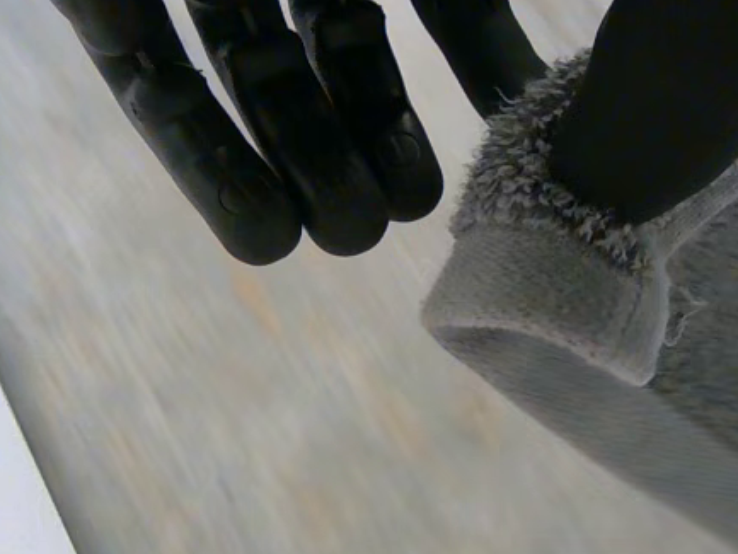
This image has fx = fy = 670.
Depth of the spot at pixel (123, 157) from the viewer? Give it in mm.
Roughly 644 millimeters
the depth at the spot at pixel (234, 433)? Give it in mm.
Roughly 557 millimeters
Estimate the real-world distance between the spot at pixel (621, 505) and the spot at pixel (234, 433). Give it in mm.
Roughly 305 millimeters
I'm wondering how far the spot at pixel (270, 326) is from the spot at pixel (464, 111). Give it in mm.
Roughly 247 millimeters
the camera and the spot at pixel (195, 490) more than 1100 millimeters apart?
No
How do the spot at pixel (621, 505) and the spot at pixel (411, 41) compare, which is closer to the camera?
The spot at pixel (621, 505)
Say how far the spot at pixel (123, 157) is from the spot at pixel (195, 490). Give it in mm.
Roughly 312 millimeters
